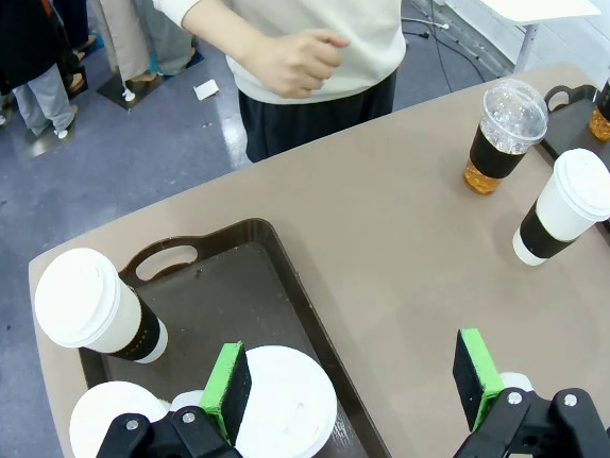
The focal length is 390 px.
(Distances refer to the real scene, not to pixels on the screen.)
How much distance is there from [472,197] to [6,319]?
181.5cm

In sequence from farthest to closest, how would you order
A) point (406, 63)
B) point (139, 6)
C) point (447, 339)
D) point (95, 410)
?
point (406, 63)
point (139, 6)
point (447, 339)
point (95, 410)

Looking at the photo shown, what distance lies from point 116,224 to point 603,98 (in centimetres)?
85.0

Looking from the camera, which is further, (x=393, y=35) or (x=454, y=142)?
(x=393, y=35)

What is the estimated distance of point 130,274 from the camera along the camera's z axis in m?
0.453

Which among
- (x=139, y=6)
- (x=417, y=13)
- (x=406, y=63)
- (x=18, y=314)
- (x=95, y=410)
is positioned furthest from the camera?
(x=417, y=13)

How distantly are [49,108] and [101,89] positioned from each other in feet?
1.244

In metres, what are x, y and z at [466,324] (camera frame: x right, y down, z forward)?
(0.200, 0.118, 0.439)

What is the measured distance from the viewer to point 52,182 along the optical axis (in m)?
1.639

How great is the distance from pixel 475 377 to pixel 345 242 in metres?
0.395

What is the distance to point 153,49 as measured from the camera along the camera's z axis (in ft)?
5.948

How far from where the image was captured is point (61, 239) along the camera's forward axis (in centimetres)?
149.1

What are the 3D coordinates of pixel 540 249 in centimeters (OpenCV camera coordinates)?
(30.1, 2.6, 42.8)

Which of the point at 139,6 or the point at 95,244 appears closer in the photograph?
the point at 95,244

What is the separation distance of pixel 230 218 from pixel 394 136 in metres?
0.282

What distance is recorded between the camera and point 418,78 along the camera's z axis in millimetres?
1887

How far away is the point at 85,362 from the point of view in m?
0.395

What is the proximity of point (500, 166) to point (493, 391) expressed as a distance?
43.8 cm

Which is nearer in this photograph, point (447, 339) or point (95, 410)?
point (95, 410)

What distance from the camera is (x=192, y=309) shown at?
45.4 cm

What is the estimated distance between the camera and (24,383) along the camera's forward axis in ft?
3.942

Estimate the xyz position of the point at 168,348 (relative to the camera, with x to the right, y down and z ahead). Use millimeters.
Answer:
(-165, 145, 433)

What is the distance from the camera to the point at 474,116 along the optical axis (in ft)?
1.973
